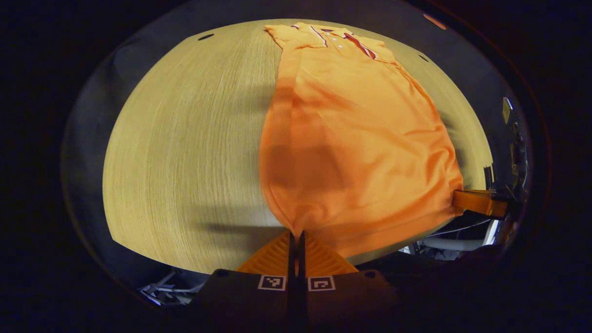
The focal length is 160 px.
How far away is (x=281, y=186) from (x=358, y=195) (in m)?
0.081

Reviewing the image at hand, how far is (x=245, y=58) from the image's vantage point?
0.196 meters

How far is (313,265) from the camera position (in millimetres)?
85

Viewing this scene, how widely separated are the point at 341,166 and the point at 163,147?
22.9 centimetres

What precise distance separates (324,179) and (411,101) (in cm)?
24.4

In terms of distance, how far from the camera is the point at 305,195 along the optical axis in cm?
14.7

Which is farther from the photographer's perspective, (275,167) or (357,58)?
(357,58)

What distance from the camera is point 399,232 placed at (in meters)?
0.150

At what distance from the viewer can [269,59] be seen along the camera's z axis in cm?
19.8

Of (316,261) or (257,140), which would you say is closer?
(316,261)

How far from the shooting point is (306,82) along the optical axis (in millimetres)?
185

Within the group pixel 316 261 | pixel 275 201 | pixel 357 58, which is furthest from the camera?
pixel 357 58

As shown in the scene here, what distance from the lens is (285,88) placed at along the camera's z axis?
0.181m

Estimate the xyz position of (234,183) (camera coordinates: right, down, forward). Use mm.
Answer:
(-65, 20, 155)

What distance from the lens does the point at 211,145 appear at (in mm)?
160

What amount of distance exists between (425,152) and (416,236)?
145 millimetres

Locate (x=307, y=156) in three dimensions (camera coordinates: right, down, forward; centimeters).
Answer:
(1.2, -1.1, 16.0)

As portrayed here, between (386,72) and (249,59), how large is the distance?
0.856ft

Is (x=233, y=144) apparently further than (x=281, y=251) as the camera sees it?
Yes

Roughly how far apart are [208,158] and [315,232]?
146 mm

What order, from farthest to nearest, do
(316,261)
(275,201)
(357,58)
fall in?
1. (357,58)
2. (275,201)
3. (316,261)

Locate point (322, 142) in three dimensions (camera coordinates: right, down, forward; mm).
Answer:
(29, -29, 165)

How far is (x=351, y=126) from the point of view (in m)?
0.174
